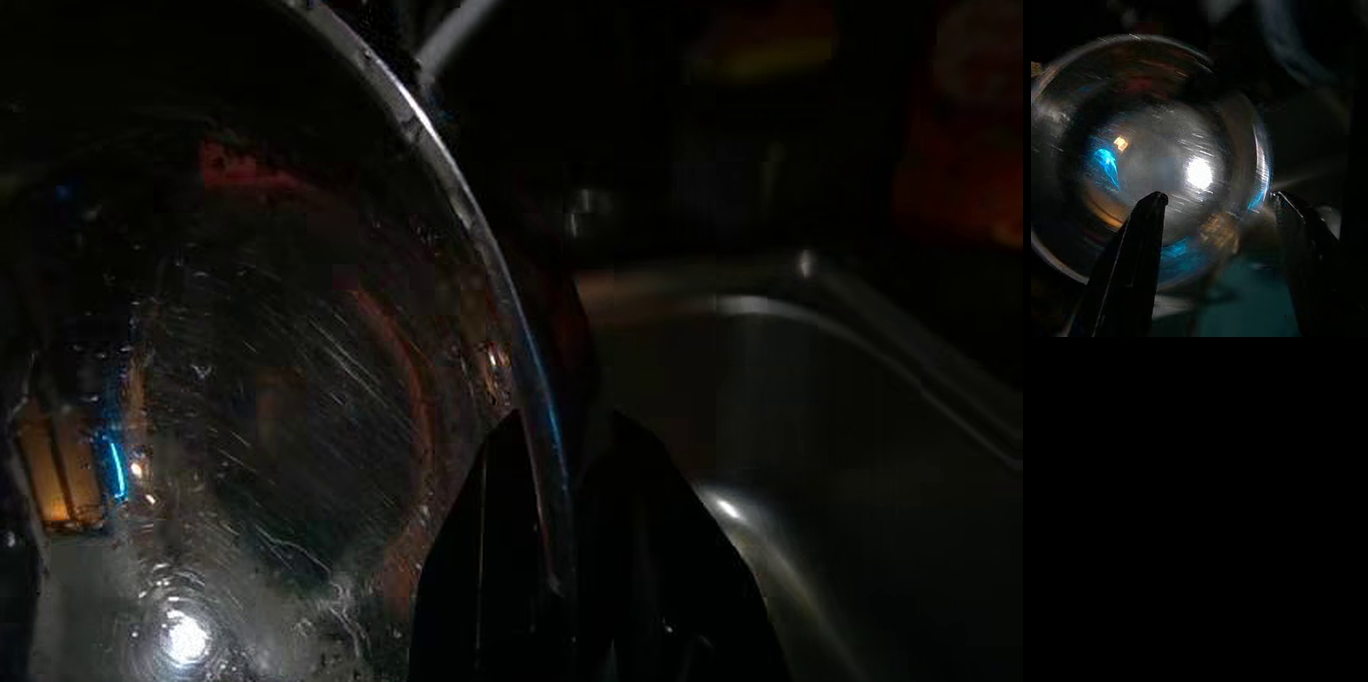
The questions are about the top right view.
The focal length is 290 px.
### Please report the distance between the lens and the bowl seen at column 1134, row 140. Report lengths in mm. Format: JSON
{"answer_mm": 225}

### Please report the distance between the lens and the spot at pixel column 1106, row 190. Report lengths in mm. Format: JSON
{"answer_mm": 213}

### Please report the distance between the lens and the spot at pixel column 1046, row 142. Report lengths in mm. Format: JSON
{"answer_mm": 189}

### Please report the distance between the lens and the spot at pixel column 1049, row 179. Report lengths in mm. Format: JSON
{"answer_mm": 184}

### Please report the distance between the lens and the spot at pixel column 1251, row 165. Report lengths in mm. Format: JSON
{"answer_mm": 219}

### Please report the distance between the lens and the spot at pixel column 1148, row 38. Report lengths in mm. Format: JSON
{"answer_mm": 189}

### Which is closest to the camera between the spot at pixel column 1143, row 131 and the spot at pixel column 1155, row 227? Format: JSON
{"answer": "spot at pixel column 1155, row 227"}

